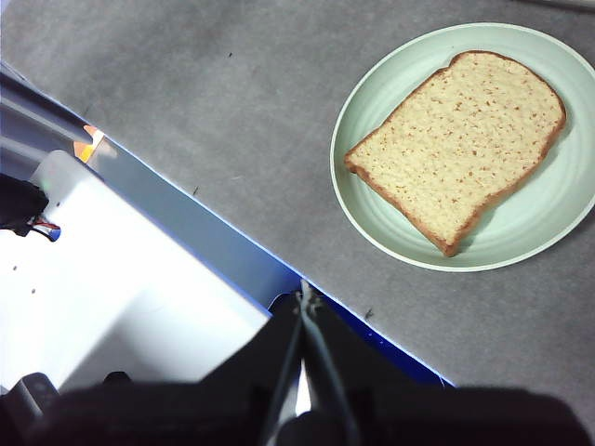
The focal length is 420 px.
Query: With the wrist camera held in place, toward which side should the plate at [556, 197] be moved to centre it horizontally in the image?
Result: left
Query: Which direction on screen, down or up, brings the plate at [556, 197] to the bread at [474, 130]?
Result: up
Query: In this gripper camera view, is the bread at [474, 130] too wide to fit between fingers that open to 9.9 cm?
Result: yes
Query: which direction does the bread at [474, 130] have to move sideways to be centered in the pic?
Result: left
